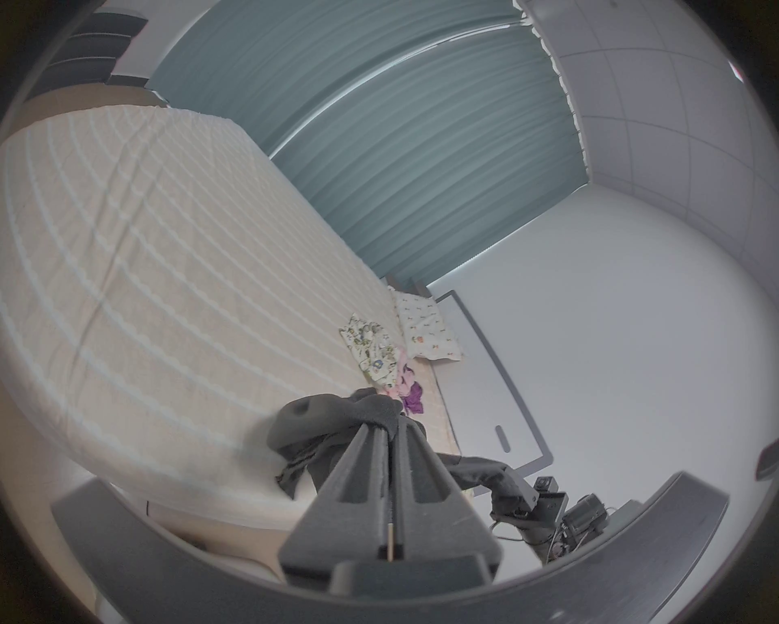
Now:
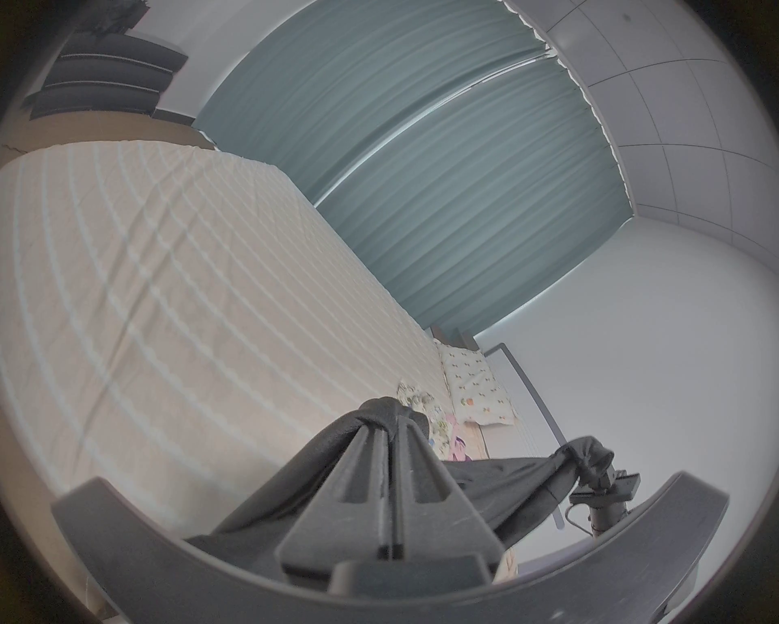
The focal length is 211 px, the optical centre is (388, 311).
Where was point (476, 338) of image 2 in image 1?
[429, 287]
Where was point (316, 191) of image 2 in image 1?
[272, 142]
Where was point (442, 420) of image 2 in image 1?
[389, 345]
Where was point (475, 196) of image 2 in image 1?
[431, 149]
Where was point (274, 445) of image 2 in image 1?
[240, 351]
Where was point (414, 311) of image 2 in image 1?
[369, 260]
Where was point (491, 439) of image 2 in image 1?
[441, 374]
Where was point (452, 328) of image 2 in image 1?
[406, 277]
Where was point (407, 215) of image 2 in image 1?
[362, 166]
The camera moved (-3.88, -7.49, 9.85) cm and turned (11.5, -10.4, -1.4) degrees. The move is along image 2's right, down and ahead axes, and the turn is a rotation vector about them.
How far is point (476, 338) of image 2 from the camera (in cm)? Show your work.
In image 1: (429, 287)
Lens distortion: small
Without the rotation = (429, 287) rotated by (-11.5, 10.4, 1.4) degrees = (471, 331)
Disparity in y = 331 - 338 = -7 px, too small to triangulate
Depth by eye ≈ 192.3 cm
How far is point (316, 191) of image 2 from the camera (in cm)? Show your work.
In image 1: (272, 142)
Lens distortion: too large to triangulate
Depth by eye ≈ 142.7 cm
